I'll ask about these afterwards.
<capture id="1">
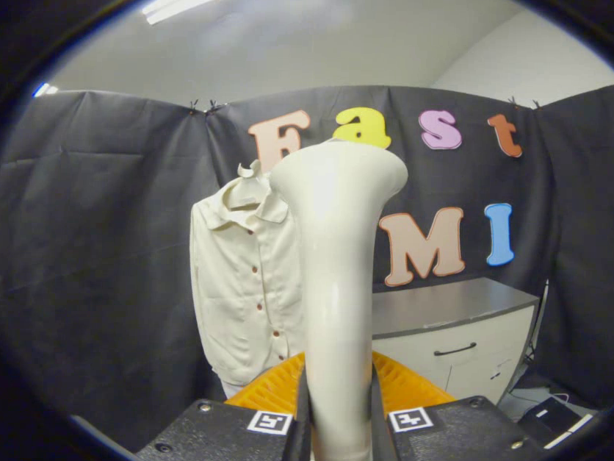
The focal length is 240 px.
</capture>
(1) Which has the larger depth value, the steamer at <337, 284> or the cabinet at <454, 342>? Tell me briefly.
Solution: The cabinet is more distant.
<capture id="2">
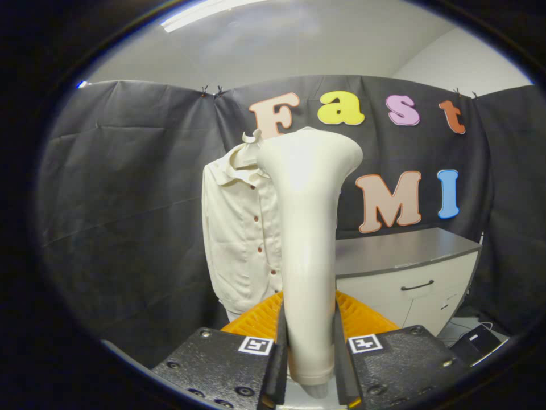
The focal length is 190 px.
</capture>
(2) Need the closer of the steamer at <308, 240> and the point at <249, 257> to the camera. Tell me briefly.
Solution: Looks like the steamer at <308, 240>.
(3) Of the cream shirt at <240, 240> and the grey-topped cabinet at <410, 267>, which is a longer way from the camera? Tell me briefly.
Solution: I think the cream shirt.
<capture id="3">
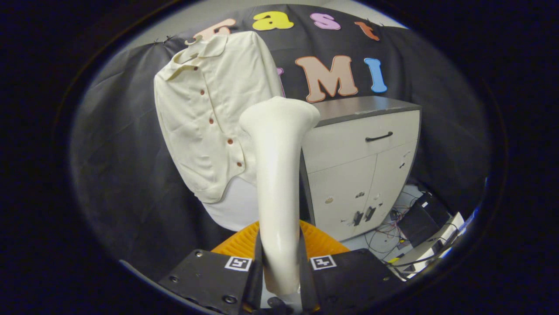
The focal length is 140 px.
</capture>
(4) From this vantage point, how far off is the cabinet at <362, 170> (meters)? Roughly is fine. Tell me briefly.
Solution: Roughly 0.44 m from the viewpoint.
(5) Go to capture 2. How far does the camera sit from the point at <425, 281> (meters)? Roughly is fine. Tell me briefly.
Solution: Close to 0.37 m.
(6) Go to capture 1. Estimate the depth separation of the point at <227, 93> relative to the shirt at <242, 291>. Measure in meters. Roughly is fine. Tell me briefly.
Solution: Roughly 0.51 m farther from the camera.
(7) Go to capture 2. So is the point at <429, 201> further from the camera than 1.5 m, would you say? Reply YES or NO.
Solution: NO.
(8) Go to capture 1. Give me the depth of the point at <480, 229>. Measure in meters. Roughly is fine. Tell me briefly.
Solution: Estimated at 0.81 m.
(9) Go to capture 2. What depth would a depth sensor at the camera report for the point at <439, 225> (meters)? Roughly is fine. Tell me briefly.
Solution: 0.70 m, roughly.
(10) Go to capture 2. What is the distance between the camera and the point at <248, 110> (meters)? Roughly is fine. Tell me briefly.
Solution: The camera is 0.90 m from the point at <248, 110>.
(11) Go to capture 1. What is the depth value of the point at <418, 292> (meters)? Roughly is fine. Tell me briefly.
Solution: Somewhere near 0.69 m.
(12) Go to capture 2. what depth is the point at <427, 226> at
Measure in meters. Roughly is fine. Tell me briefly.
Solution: Close to 0.72 m.
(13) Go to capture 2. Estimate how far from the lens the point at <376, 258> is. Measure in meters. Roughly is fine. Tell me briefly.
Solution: I'd estimate 0.49 m.
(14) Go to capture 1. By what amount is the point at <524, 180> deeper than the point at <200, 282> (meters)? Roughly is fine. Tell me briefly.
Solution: It's 0.17 m farther away.
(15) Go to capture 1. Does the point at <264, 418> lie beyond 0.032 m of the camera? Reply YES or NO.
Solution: YES.
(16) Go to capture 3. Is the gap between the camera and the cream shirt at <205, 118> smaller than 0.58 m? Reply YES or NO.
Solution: YES.
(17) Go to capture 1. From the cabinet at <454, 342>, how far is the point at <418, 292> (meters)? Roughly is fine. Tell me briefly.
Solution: Just about 0.27 m.
